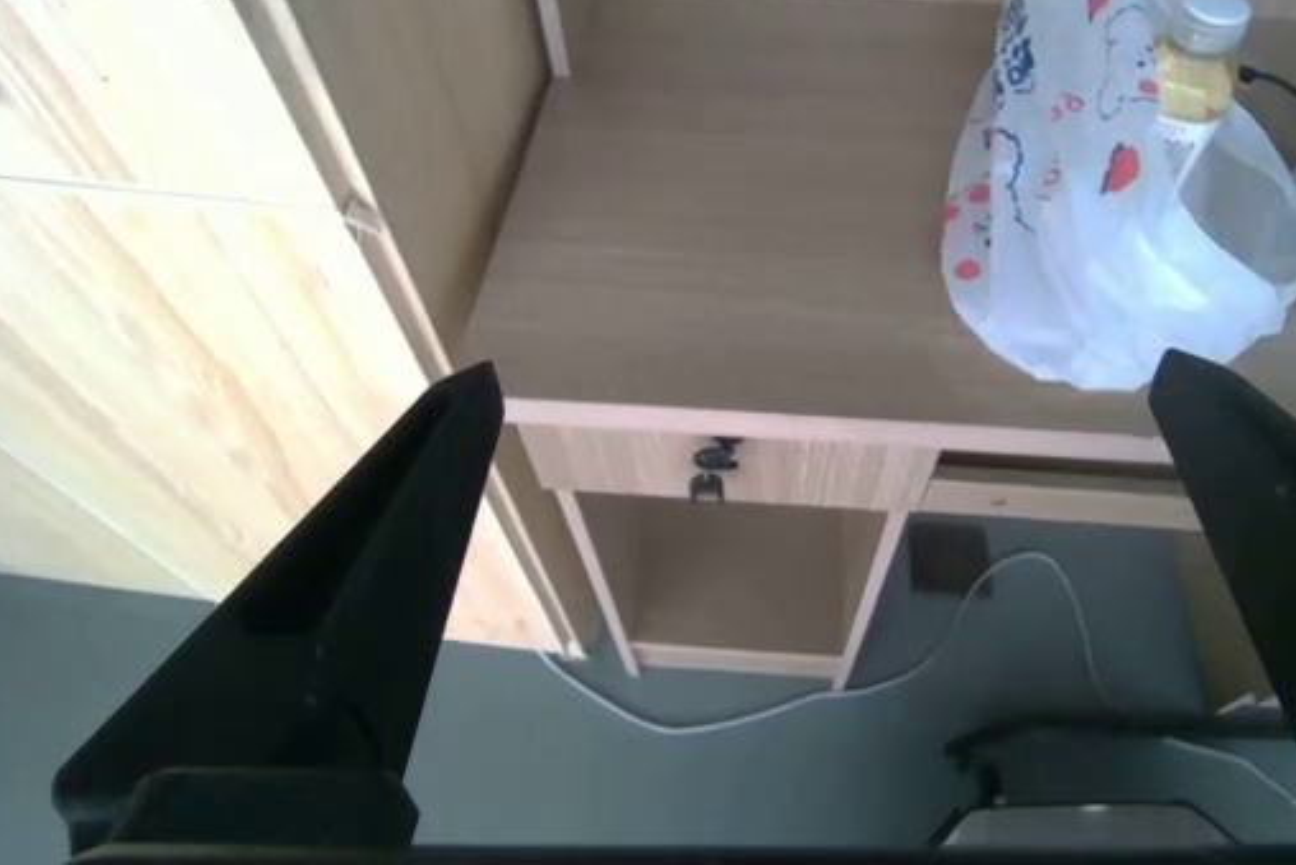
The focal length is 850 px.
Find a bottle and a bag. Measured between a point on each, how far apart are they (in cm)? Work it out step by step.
Bottle: at (1200, 39), depth ≈ 46.8 cm
Bag: at (1093, 281), depth ≈ 48.3 cm
Difference across the image ≈ 14.5 cm
Depth difference = 48.3 - 46.8 = 1.5 cm
Straight-line distance = sqrt(difference across the image^2 + depth difference^2) = sqrt(14.5^2 + 1.5^2) = 14.6 cm
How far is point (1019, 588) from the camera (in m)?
1.214
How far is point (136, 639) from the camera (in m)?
1.201
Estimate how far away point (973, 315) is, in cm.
52.5
